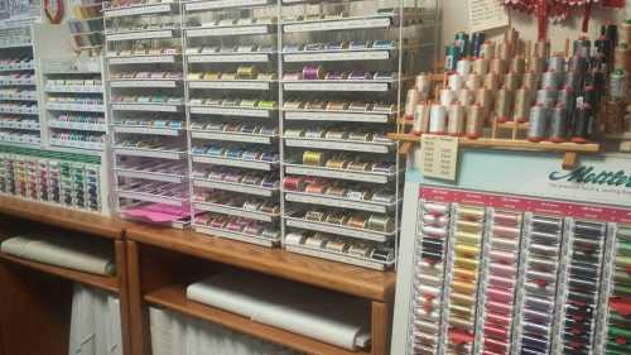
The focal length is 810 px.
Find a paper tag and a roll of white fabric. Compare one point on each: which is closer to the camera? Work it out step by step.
Paper tag: at (439, 156), depth ~ 147.9 cm
Roll of white fabric: at (288, 307), depth ~ 181.2 cm
Comparison: 147.9 < 181.2
Answer: paper tag
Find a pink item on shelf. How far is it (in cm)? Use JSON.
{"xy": [159, 212], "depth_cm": 197.4}
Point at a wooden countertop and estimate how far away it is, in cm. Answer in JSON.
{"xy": [270, 262], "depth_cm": 170.5}
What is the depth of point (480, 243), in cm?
148.0
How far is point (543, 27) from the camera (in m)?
1.586
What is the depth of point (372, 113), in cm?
160.3
